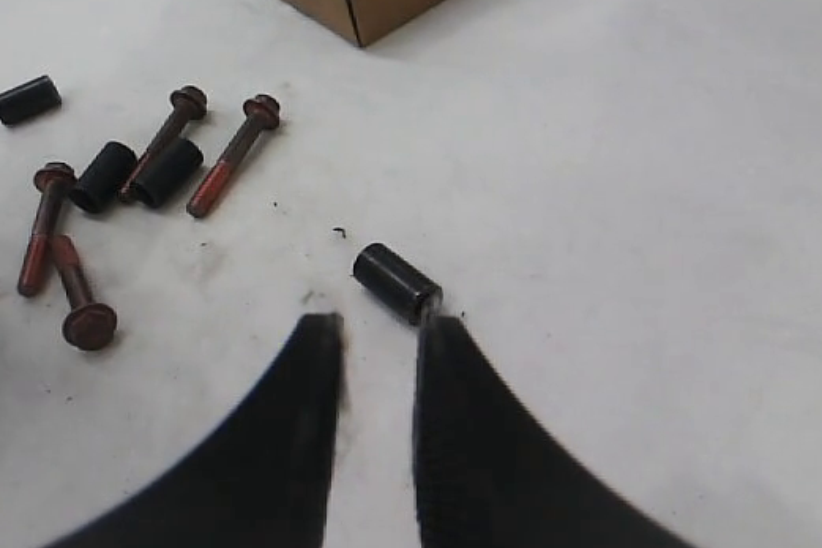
The width of the lone sleeve at (x=398, y=283) is 1.8 cm.
The maximum extent of the lone sleeve at (x=398, y=283) is roughly 3.7 cm.
Judging by eye, the lone sleeve at (x=398, y=283) is 28.5 cm from the camera.
